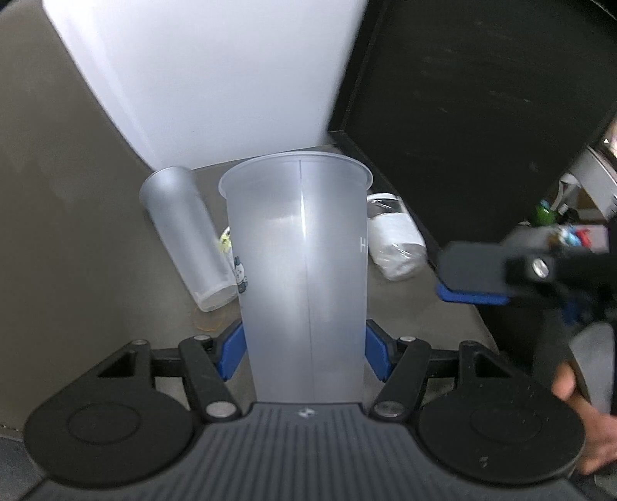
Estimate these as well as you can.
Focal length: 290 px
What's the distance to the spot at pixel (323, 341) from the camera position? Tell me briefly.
Roughly 114mm from the viewpoint.
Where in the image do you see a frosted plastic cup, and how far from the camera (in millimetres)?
(301, 269), 109mm
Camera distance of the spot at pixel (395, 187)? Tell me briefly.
Maybe 432mm.
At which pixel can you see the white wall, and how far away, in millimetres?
(208, 77), 360mm
